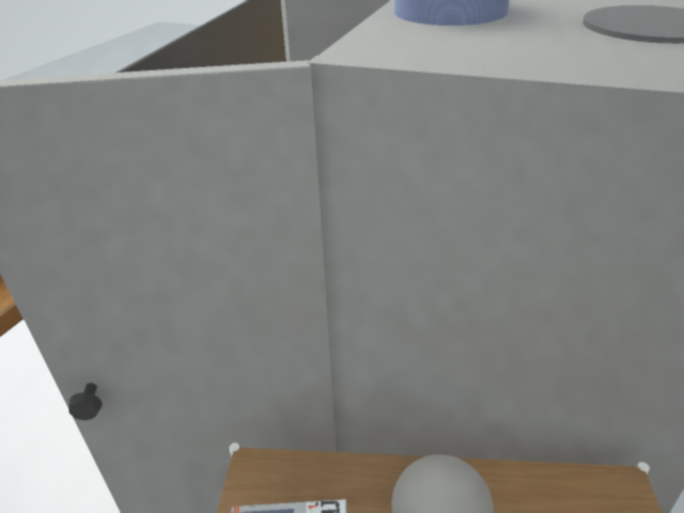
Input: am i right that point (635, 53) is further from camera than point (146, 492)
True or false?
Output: False
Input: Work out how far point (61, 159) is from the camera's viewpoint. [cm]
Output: 37.5
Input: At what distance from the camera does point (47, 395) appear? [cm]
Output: 84.9
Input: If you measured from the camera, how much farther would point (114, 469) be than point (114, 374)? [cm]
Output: 7.9
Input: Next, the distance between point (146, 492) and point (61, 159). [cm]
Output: 39.6
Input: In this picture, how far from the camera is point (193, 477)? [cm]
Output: 59.7
